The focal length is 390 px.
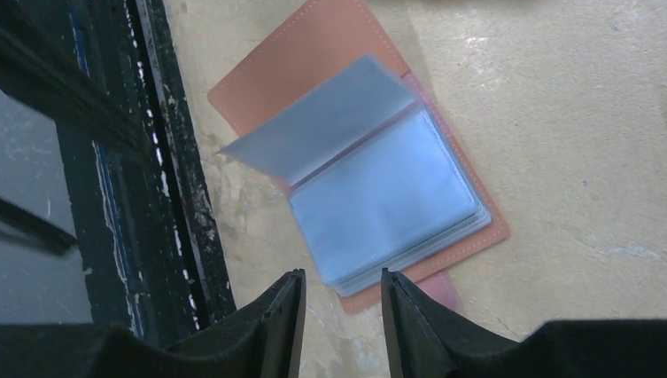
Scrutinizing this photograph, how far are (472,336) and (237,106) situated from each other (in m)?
0.180

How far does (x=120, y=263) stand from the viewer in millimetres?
312

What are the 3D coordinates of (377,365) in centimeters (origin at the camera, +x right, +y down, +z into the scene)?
(2.6, 10.4, 22.4)

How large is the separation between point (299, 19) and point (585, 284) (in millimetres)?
192

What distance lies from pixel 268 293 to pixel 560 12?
18.5 centimetres

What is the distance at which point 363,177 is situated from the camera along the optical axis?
20.6 centimetres

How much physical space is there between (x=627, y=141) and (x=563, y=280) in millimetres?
71

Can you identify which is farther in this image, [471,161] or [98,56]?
[98,56]

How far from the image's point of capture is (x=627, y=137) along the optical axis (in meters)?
0.169

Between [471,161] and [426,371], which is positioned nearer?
[426,371]

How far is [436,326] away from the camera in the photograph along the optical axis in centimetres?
8.4

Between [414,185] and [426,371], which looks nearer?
[426,371]

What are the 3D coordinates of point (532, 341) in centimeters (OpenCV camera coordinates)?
(2.0, 1.5, 3.7)

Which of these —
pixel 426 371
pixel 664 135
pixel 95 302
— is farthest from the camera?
pixel 95 302

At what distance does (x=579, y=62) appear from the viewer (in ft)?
0.581

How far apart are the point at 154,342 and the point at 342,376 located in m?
0.159

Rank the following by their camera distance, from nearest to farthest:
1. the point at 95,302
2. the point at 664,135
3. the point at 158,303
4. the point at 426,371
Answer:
1. the point at 426,371
2. the point at 664,135
3. the point at 158,303
4. the point at 95,302

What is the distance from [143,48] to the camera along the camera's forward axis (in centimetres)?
30.9

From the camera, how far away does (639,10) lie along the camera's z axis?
16.7 cm

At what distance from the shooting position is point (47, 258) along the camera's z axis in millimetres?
355

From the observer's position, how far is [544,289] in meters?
0.185

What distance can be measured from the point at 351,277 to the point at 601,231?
125 mm

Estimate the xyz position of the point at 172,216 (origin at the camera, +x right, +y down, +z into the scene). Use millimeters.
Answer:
(-121, 21, 293)
